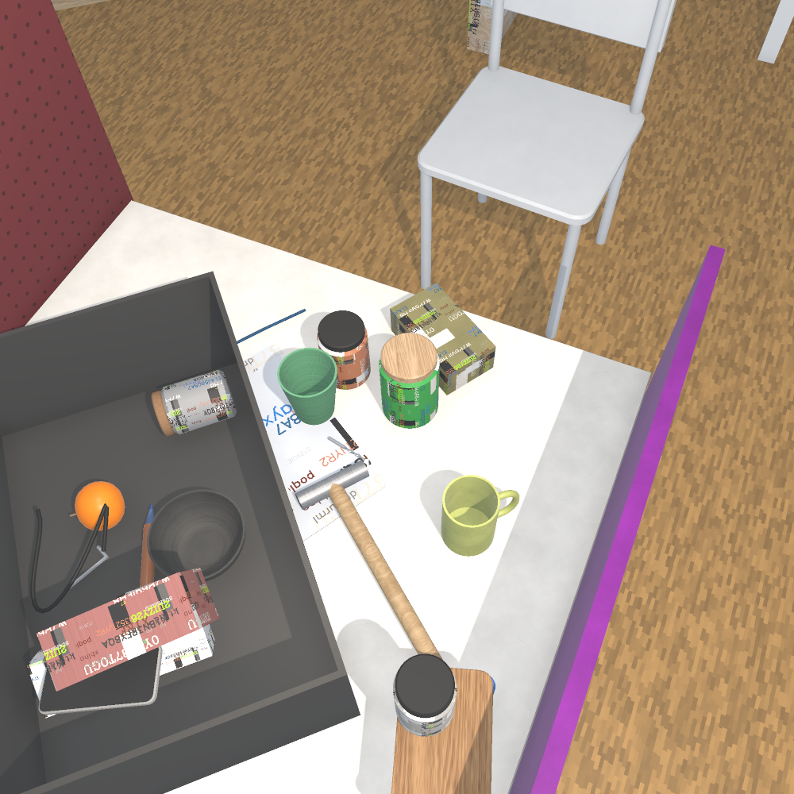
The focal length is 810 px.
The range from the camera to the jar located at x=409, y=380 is 114.7 cm.
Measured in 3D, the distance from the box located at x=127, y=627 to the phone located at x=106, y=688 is 15.0 cm.
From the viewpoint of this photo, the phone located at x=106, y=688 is 95.3 cm away.
